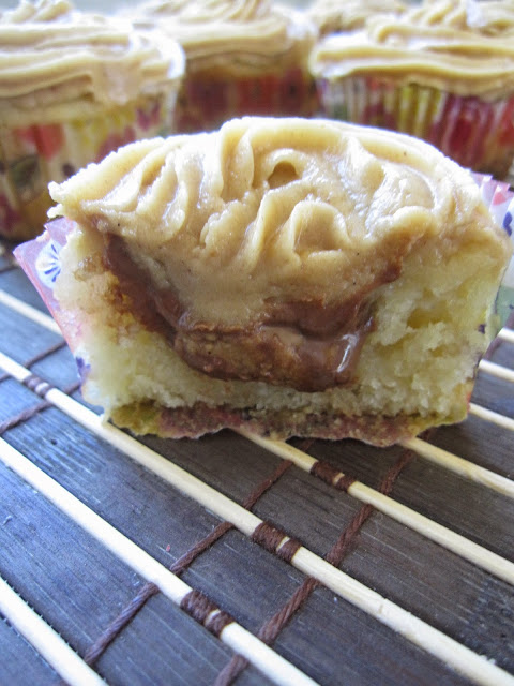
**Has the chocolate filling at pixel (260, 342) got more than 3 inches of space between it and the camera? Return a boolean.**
True

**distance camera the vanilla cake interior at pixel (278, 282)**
It's about 5.3 inches away.

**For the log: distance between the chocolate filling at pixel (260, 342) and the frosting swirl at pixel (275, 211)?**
Around 0.8 inches, point to point.

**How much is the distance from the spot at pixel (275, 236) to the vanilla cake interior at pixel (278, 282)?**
They're about 0.3 inches apart.

